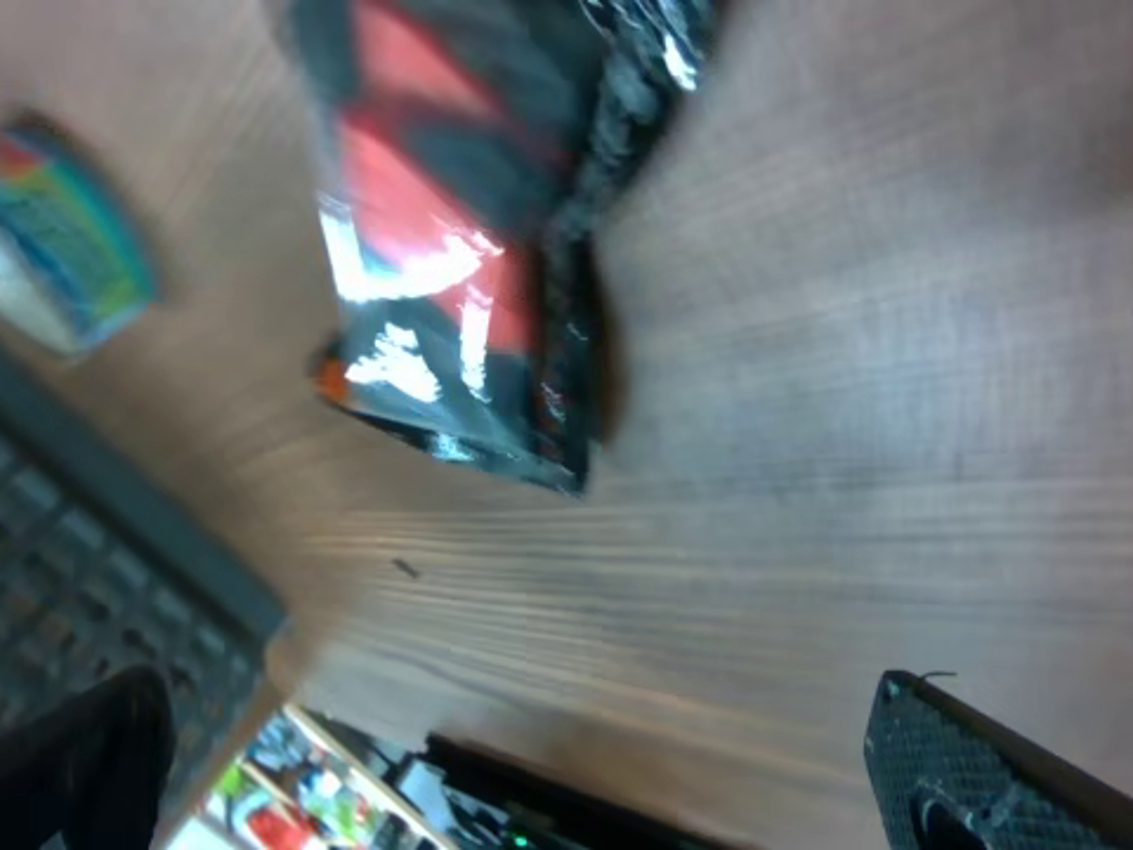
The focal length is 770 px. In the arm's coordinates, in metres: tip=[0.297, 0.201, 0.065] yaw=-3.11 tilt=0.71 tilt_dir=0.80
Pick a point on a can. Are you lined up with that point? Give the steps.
Can: pixel (15, 208)
Where the gripper would land if it went straight down: (747, 331)
Offset right in the picture: about -0.210 m
Offset up in the picture: about -0.040 m (measured parallel to the ground, though from here the point appears above the landing spot)
Picture right, in the arm's axes = (cos(yaw), sin(yaw)) = (cos(-3.11), sin(-3.11)) = (-1.000, -0.032)
Picture up, in the arm's axes = (-sin(yaw), cos(yaw)) = (0.032, -1.000)
Move = offset right * picture right + offset up * picture up = -0.210 * (-1.000, -0.032) + (-0.040) * (0.032, -1.000) = (0.209, 0.047) m
Target = tip + move = (0.297, 0.201) + (0.209, 0.047) = (0.506, 0.248) m
Distance to move = sqrt(0.209^2 + 0.047^2) = 0.214 m
Lined up (within 0.02 m)? 0.214 >= 0.02, so no
